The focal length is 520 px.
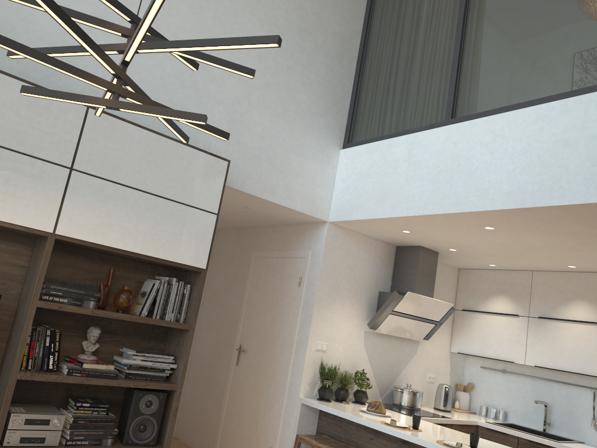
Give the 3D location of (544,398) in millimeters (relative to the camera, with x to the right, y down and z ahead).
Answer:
(2466, 1746, 5188)

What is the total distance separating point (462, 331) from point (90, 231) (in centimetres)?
420

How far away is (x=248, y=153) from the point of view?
4.20 meters

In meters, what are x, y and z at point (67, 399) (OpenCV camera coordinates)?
(-1.45, 1.10, 3.25)

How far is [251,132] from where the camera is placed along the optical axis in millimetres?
4229

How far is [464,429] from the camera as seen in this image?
4.90m

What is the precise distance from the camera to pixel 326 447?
151 inches

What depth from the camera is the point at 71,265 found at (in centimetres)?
330

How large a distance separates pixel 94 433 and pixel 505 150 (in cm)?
317

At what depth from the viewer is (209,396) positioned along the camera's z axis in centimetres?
547

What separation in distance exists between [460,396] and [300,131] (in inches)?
135

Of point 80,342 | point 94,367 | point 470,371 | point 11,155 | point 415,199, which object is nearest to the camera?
point 11,155

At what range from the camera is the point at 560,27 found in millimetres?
3465

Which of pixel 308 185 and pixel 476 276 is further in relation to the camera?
pixel 476 276

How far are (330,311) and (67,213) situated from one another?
98.6 inches

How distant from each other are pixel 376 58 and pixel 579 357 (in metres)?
3.34

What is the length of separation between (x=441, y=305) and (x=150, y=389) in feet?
9.66

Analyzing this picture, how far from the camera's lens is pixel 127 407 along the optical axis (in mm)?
3303

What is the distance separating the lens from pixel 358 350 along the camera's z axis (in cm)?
489

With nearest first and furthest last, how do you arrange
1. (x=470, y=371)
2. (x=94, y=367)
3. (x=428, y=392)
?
(x=94, y=367) → (x=428, y=392) → (x=470, y=371)

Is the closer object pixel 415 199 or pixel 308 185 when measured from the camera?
pixel 415 199

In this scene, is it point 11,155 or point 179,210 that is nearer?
point 11,155

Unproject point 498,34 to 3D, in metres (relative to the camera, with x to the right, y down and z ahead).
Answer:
(1.49, -1.41, 3.84)
